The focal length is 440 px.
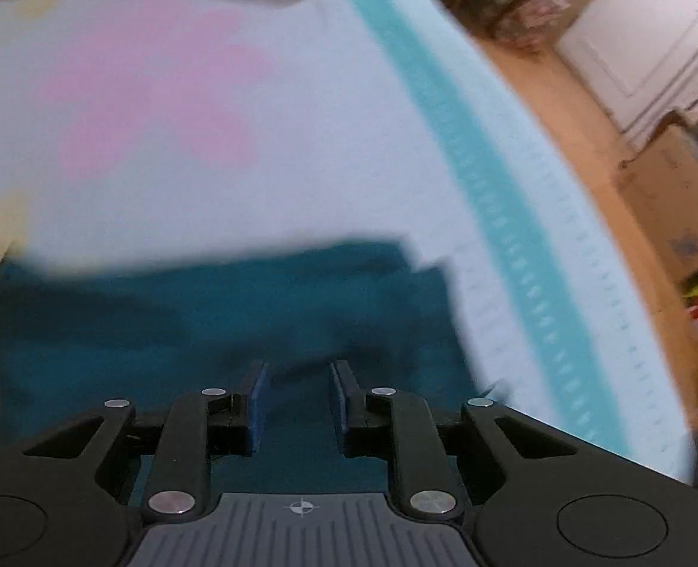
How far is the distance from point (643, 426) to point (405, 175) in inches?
15.15

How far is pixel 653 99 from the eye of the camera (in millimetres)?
1865

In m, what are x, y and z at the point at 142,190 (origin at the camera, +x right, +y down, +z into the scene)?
(-0.150, -0.068, 0.294)

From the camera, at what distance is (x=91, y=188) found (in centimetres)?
27.6

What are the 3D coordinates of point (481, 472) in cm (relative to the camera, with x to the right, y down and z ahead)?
(2.6, 3.6, 7.7)

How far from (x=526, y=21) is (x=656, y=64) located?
2.826 feet

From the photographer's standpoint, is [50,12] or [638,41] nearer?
[50,12]

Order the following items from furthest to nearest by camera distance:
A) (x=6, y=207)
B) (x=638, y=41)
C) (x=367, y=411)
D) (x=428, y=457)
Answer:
(x=638, y=41) > (x=6, y=207) > (x=367, y=411) > (x=428, y=457)

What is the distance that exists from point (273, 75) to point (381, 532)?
0.455 meters

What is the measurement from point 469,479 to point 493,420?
0.013 meters

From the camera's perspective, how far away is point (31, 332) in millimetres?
197

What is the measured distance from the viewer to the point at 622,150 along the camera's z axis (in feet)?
6.253

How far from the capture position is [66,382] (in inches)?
7.60

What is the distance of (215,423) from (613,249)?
0.612 m

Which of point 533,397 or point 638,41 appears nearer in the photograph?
point 533,397

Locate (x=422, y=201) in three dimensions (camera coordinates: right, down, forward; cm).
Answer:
(7.1, -7.8, 41.5)

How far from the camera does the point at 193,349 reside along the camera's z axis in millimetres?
232

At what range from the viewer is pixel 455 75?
1.984 feet

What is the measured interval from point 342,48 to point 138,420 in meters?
0.542

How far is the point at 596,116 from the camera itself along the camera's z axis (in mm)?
1975

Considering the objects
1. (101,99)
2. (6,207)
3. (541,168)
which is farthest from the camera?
(541,168)

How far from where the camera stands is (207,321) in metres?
0.243

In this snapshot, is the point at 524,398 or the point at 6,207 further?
the point at 524,398
